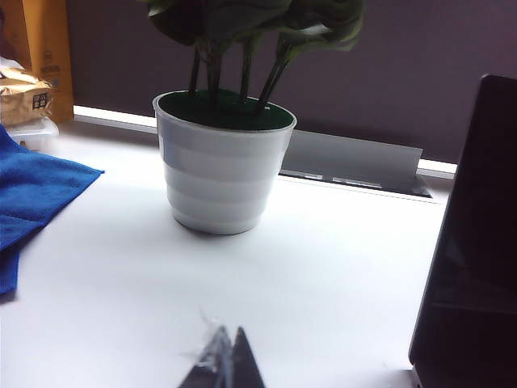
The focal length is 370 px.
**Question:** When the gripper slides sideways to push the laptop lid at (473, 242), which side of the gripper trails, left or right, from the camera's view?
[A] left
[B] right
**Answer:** [A] left

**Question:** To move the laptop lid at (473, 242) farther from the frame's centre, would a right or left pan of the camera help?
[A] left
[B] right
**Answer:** [A] left

